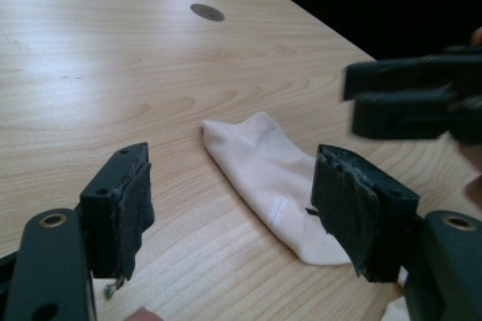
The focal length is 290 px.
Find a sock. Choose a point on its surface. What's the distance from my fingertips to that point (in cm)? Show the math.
Where the fingertips would meet: pixel (228, 179), depth: about 11.4 cm
Sock: pixel (267, 167), depth: about 21.7 cm
Ahead = object depth - fingertip depth = 21.7 - 11.4 = 10.3 cm
Right of the fingertips: about 3.8 cm
Down from the fingertips: about -0.2 cm
Distance = sqrt(ahead^2 + right^2 + down^2) = sqrt(10.3^2 + 3.8^2 + (-0.2)^2) = 11.0 cm
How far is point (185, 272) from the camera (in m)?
0.148
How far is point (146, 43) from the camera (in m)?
0.289
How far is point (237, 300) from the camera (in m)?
0.147
